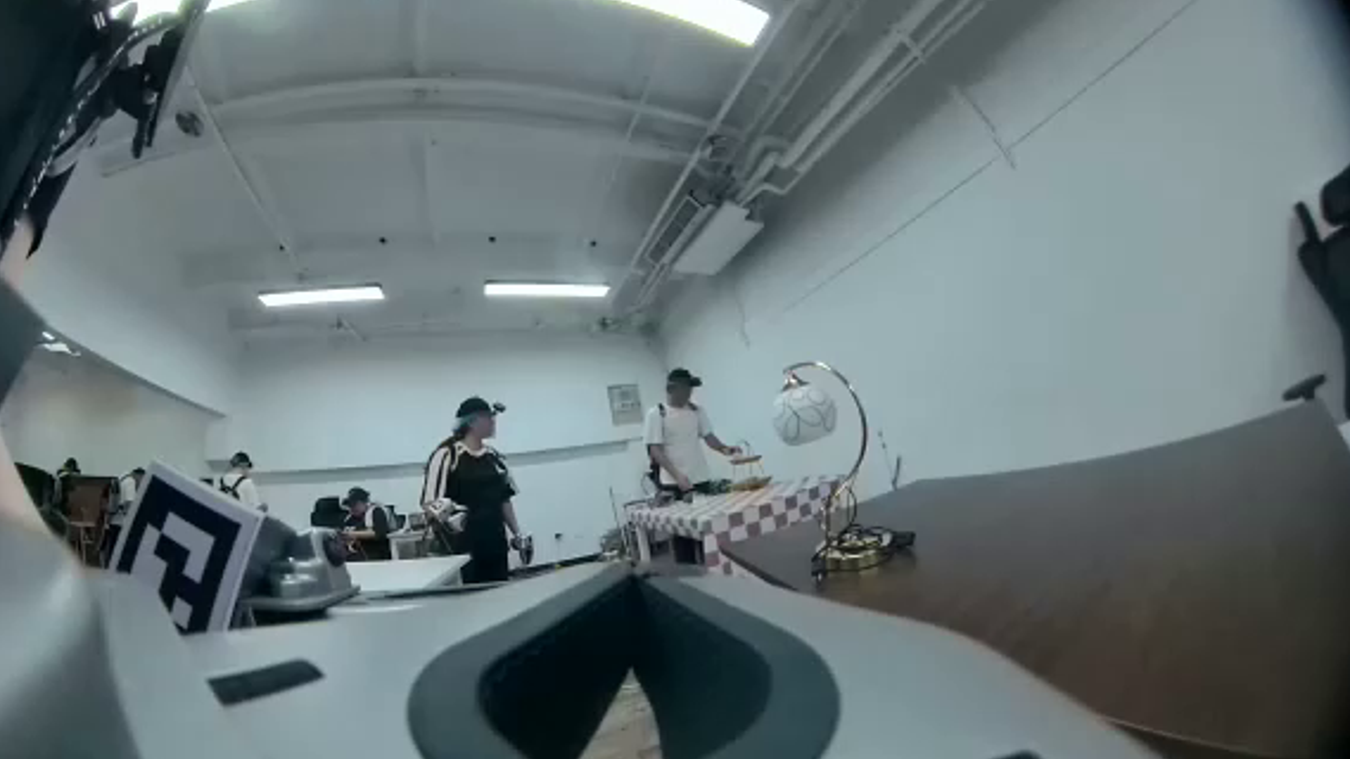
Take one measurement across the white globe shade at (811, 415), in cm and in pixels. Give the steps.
Actual size ≈ 12.1 cm
Endpoints: (774, 415), (836, 415)
Size in pixels = 836 - 774 = 62 px
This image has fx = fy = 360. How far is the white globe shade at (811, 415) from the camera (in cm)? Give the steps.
Distance from the camera = focal length · actual size / size in pixels = 360 · 12.1 / 62 = 70.3 cm
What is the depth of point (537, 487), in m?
4.001
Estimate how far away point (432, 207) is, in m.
2.554
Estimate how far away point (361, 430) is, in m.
3.369
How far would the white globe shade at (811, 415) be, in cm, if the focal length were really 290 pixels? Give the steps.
Distance from the camera = focal length · actual size / size in pixels = 290 · 12.1 / 62 = 56.6 cm
